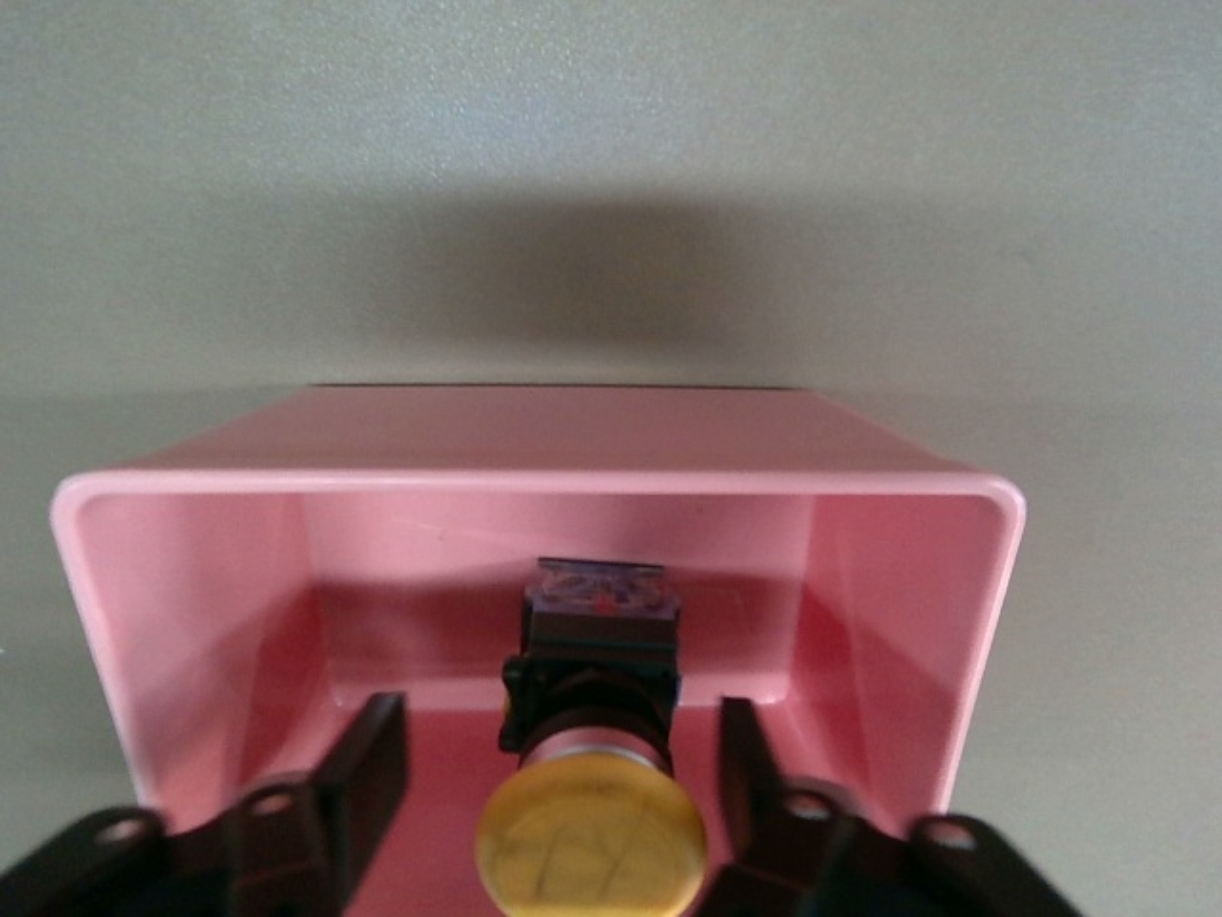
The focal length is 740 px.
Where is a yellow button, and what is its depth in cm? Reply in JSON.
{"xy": [592, 835], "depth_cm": 11.7}
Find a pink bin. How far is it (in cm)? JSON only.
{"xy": [333, 549], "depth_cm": 18.5}
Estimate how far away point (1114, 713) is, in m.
0.222
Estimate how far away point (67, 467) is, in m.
0.175
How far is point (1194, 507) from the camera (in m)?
0.197
